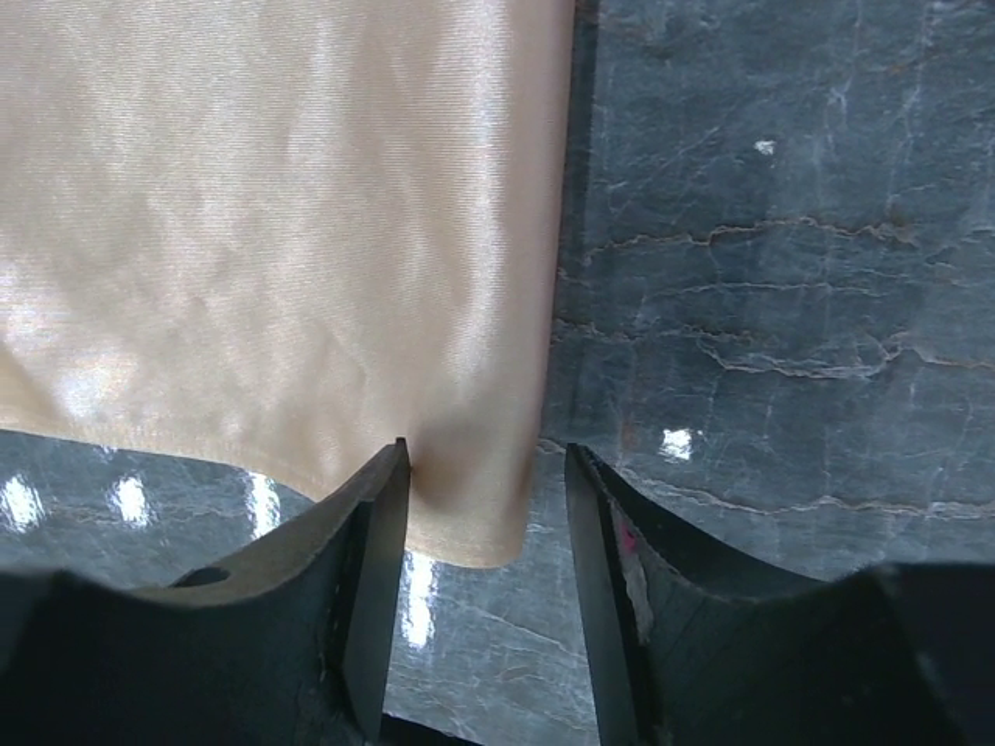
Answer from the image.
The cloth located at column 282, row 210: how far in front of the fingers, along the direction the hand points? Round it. 5 cm
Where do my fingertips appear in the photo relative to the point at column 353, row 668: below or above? Above
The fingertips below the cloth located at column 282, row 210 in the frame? Yes
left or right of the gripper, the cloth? Left
